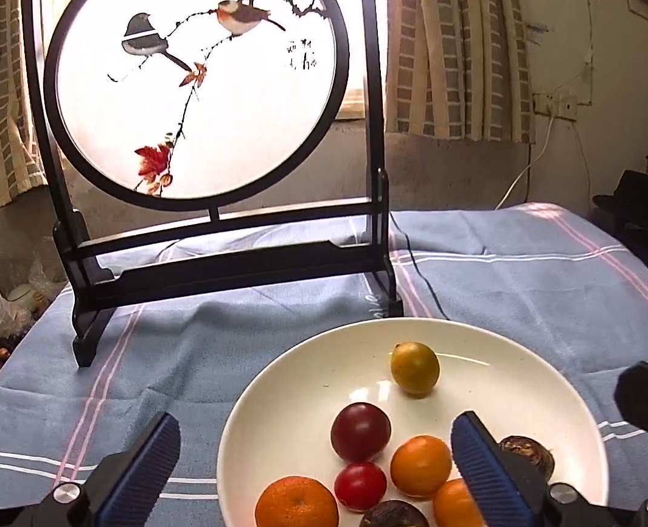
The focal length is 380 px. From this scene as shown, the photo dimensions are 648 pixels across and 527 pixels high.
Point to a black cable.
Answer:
(421, 276)

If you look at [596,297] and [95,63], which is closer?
[95,63]

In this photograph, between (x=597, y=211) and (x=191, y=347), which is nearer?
(x=191, y=347)

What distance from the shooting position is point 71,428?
246 mm

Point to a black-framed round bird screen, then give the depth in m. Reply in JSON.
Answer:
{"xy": [199, 75], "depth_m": 0.308}

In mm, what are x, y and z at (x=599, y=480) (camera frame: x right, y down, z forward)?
(172, 123, 152)

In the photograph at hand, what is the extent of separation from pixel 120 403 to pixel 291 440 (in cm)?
16.2

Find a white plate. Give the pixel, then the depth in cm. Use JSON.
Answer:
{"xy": [552, 398], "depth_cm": 23.1}

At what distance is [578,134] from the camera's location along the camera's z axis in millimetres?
1010

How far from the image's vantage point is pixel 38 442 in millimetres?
224

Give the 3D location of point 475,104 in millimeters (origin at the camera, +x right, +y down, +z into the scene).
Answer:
(382, -415, 841)

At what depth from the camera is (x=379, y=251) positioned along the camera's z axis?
40.0cm

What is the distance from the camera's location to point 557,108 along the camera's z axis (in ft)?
3.214

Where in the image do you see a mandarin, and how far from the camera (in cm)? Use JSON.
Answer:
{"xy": [297, 516], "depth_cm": 15.3}

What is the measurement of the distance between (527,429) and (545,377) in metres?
0.044

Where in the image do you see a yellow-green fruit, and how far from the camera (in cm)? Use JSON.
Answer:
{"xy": [415, 369], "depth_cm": 26.7}

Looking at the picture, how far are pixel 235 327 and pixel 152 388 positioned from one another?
0.379 feet

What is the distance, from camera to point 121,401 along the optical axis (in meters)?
0.277

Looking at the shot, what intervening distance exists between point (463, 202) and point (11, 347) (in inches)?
57.09

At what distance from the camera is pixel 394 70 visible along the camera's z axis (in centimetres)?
83.2

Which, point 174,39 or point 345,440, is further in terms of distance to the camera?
point 174,39

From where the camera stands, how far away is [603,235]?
1.687 ft
